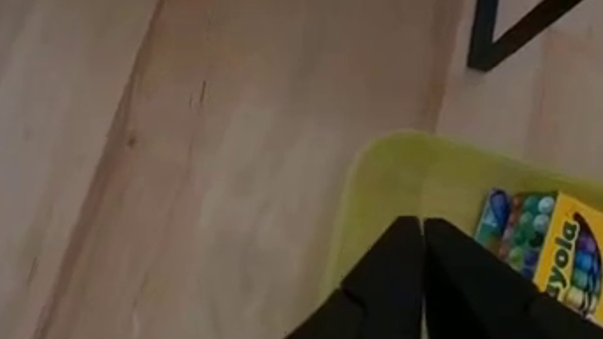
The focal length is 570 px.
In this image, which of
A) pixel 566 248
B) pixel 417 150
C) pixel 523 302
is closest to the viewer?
pixel 523 302

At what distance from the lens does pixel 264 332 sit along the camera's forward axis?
0.244m

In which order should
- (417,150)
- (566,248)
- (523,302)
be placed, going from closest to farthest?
(523,302), (566,248), (417,150)

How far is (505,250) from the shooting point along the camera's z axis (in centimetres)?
25.1

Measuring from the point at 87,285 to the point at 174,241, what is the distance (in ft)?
0.120

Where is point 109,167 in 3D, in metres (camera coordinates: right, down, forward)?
(-0.078, -0.001, 0.247)

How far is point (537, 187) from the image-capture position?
0.857 feet

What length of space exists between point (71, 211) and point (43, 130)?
3.5cm

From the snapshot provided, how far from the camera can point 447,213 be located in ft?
0.858

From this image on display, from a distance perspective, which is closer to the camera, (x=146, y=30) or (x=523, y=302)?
(x=523, y=302)

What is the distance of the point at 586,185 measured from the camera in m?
0.257

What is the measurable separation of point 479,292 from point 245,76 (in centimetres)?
20.4

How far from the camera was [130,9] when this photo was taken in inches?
10.19

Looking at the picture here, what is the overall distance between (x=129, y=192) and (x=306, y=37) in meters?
0.105

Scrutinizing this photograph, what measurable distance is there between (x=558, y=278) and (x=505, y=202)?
0.144 feet

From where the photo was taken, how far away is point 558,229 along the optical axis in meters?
0.235

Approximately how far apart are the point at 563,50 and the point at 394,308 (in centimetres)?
26.6

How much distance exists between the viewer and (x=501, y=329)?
0.062 m

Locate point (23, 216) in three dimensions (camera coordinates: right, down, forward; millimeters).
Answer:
(-108, 18, 240)

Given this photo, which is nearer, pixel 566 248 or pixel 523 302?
pixel 523 302

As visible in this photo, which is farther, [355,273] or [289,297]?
[289,297]

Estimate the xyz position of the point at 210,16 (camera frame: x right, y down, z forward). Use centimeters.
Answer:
(-4.1, -7.0, 26.4)

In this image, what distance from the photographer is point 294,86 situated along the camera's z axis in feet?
0.865
